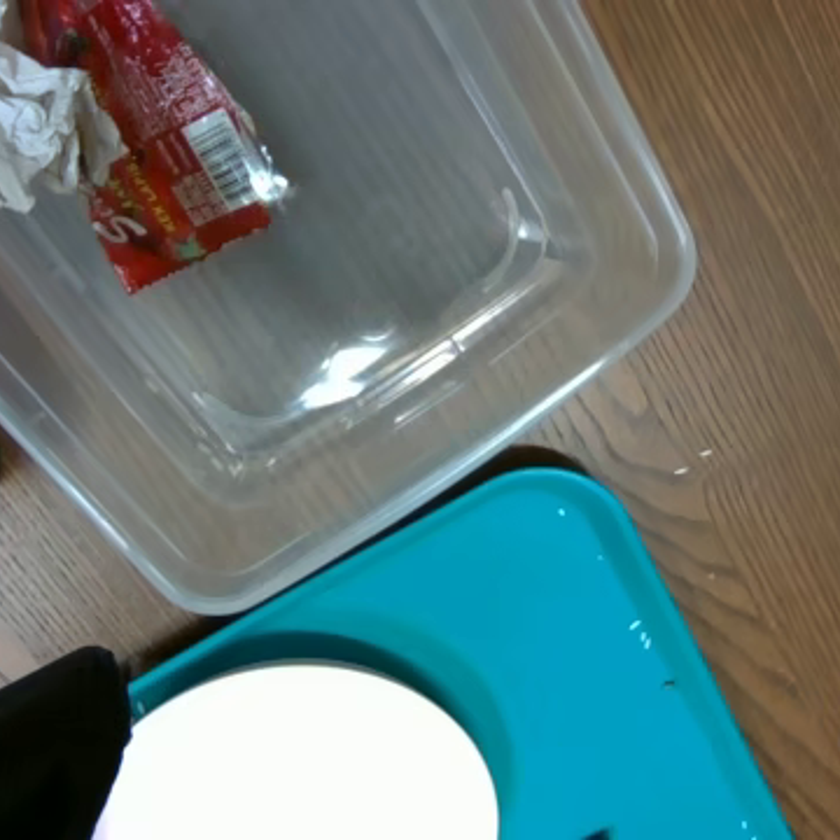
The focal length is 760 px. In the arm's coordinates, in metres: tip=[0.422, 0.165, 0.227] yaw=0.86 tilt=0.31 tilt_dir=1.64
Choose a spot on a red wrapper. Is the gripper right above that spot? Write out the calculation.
Red wrapper: at (190, 190)
Where the gripper would land: (366, 372)
Offset right in the image ~ -0.060 m
Offset up in the image ~ 0.070 m
Image right, in the arm's axes = (cos(yaw), sin(yaw)) = (cos(0.86), sin(0.86)) = (0.652, 0.758)
Image up, in the arm's axes = (-sin(yaw), cos(yaw)) = (-0.758, 0.652)
Move = offset right * image right + offset up * image up = -0.060 * (0.652, 0.758) + 0.070 * (-0.758, 0.652) = (-0.092, 0.000) m
New position = tip + move = (0.422, 0.165) + (-0.092, 0.000) = (0.330, 0.165) m
Length of the move = sqrt((-0.092)**2 + 0.000**2) = 0.092 m
Lined up (within 0.02 m)? 0.092 >= 0.02, so no
